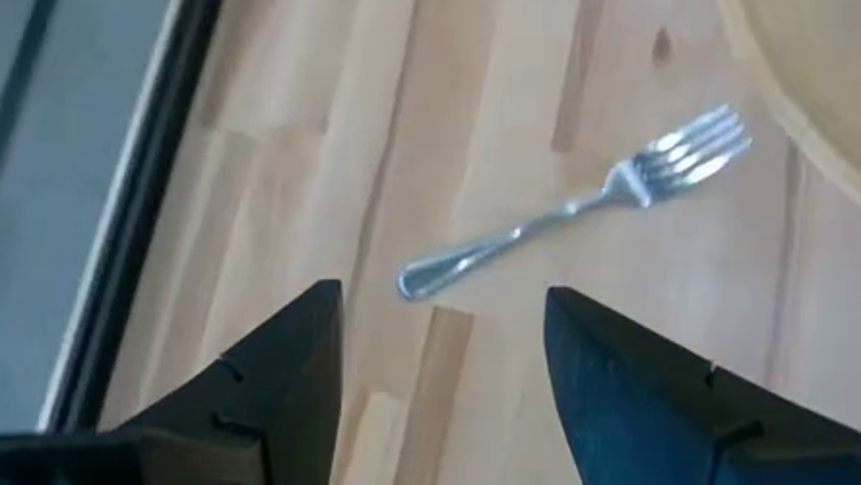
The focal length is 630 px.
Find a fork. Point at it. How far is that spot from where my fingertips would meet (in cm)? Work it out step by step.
Where the fingertips would meet: pixel (451, 311), depth ≈ 11.0 cm
Fork: pixel (573, 206), depth ≈ 33.2 cm
Forward = object depth - fingertip depth = 33.2 - 11.0 = 22.2 cm
Right of the fingertips ≈ 8.5 cm
Down from the fingertips ≈ -1.7 cm
Total distance = √(forward² + right² + down²) = √(22.2² + 8.5² + (-1.7)²) = 23.8 cm
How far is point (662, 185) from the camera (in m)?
0.323
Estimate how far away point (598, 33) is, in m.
0.349
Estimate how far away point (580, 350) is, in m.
0.089
